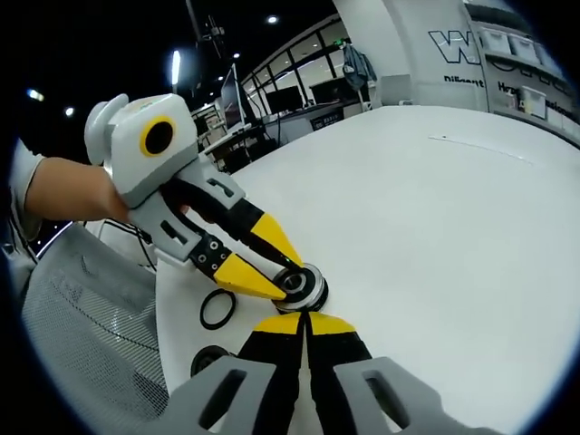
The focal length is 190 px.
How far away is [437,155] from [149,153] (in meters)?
0.371

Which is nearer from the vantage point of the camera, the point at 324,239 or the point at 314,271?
the point at 314,271

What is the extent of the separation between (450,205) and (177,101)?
0.259 meters

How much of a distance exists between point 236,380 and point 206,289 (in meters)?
0.160

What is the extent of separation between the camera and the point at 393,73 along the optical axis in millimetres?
1505

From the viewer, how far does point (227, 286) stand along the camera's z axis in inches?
4.63

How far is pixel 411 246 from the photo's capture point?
0.460ft

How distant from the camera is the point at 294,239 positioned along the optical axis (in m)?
0.203

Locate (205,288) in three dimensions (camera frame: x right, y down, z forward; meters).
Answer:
(-0.104, 0.074, 0.187)

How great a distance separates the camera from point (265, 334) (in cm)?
8.2

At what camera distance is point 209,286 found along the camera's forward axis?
7.38 inches

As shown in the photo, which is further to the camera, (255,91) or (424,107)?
(255,91)

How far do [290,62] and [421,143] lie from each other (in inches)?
170.87

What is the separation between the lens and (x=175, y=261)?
0.107 meters

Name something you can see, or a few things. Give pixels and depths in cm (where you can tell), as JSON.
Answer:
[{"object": "small metal wheel", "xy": [306, 285], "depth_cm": 12.7}, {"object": "loose black rubber ring", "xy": [217, 308]}]

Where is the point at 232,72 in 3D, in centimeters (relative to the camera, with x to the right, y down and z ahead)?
(-23.2, -52.7, 49.0)

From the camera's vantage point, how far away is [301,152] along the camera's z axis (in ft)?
1.593

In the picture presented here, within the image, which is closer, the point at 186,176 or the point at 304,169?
the point at 186,176
